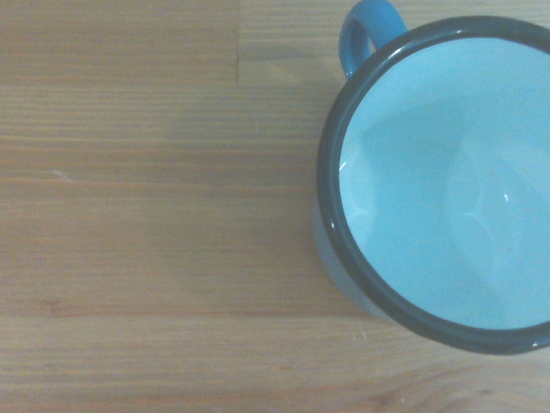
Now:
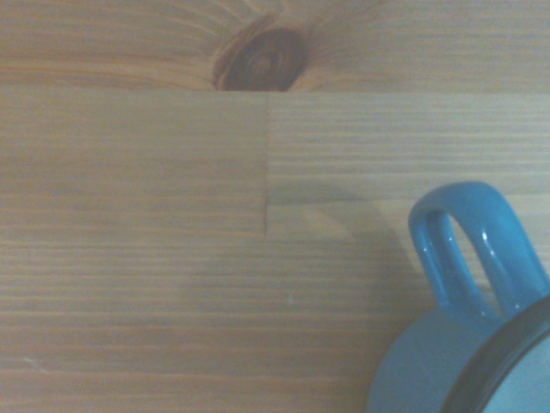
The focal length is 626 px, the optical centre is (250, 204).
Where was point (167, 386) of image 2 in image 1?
[163, 192]
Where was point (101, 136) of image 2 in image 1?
[112, 12]
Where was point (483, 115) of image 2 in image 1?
out of view
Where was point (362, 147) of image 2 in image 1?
[311, 19]
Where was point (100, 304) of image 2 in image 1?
[112, 133]
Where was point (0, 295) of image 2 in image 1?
[37, 126]
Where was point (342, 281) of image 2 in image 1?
[296, 116]
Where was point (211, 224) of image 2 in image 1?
[196, 75]
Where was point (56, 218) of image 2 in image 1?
[79, 71]
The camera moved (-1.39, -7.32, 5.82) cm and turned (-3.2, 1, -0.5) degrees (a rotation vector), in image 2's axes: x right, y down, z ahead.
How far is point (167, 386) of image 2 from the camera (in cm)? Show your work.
Same point in image 1: (163, 192)
Lens distortion: small
Corrected for the turn = (163, 192) rotated by (3.2, -1, 0.5) degrees = (152, 156)
Shift in y = 156 - 386 = -230 px
Pixels from centre = 156 - 204 = -48 px
Depth = (focal length * move down - pixels from centre * move ahead) / shift = (626 * (-7.32) - (-48) * 5.82) / (-230) = (-4582.32 - (-279.36)) / (-230) = -4302.96 / (-230) = 18.7 cm
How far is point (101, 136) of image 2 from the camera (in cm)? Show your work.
Same point in image 1: (112, 12)
Lens distortion: small
Corrected for the turn = (112, 12) rotated by (3.2, -1, 0.5) degrees = (100, -29)
Shift in y = -29 - 136 = -165 px
Pixels from centre = -29 - 204 = -233 px
Depth = (focal length * move down - pixels from centre * move ahead) / shift = (626 * (-7.32) - (-233) * 5.82) / (-165) = (-4582.32 - (-1356.06)) / (-165) = -3226.26 / (-165) = 19.6 cm
